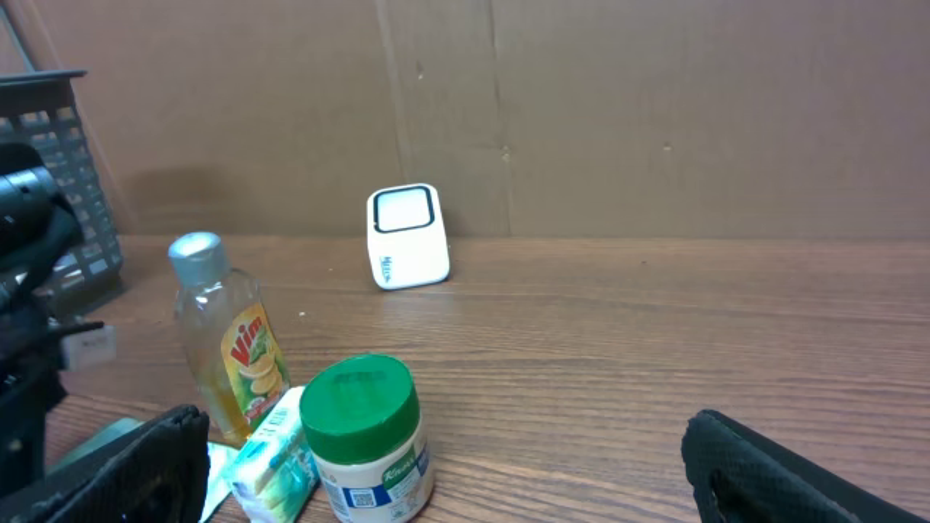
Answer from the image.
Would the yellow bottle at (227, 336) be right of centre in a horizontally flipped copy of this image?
yes
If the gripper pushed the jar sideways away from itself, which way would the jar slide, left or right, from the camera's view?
left
